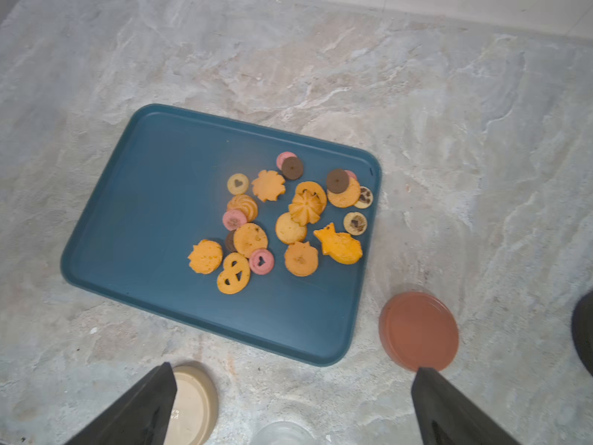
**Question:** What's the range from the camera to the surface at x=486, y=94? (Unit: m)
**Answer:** 0.40 m

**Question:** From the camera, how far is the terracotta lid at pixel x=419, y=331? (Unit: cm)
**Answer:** 28 cm

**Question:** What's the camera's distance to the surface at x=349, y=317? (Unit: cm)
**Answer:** 30 cm

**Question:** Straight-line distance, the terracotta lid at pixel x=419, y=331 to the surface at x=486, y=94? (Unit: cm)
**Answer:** 36 cm

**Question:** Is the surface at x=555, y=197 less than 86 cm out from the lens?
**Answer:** yes

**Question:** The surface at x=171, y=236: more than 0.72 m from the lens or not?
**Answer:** no

